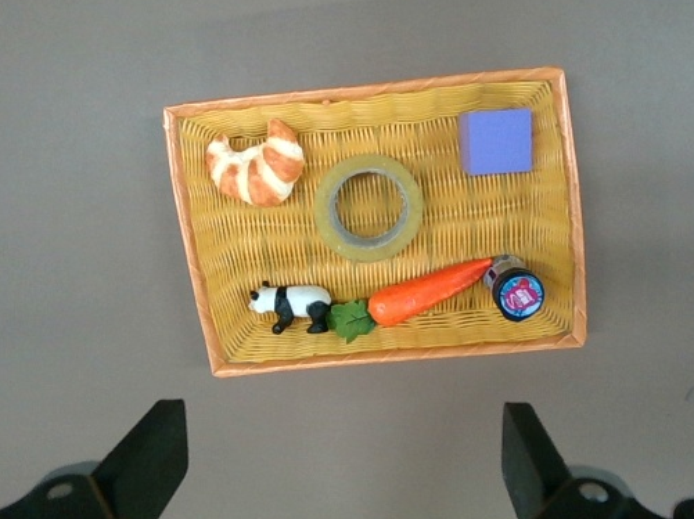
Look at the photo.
Query: To place the tape at x=370, y=206 at the orange-yellow tray at x=557, y=219, which direction across the image would it travel, left or right?
Result: right
Query: do the fingertips overshoot the tape at x=370, y=206 when the gripper goes 0.8 meters forward?
Result: yes
